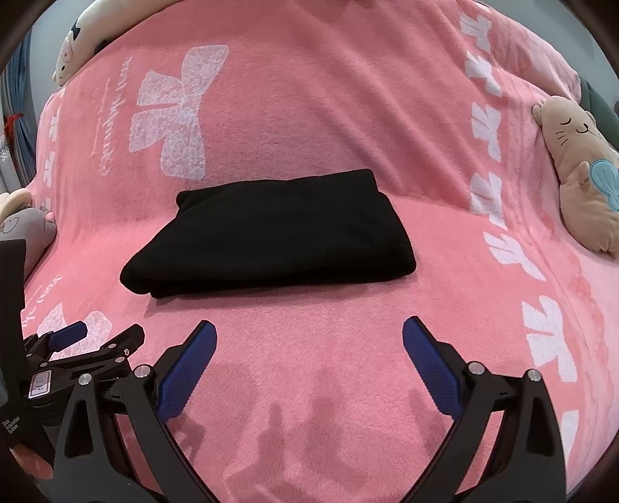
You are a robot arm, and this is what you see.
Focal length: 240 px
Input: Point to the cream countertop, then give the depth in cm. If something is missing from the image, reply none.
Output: none
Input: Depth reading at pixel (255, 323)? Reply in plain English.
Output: That's 21.0 cm.
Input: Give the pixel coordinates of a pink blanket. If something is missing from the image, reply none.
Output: (348, 116)
